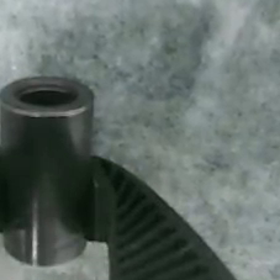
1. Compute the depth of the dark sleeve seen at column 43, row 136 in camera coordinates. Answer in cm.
approximately 10.7 cm
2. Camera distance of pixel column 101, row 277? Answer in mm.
approximately 144 mm
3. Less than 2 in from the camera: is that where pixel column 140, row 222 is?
no
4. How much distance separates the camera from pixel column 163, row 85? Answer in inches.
approximately 5.2 in
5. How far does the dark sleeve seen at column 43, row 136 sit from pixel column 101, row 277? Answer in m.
approximately 0.052 m
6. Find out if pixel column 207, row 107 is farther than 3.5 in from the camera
yes
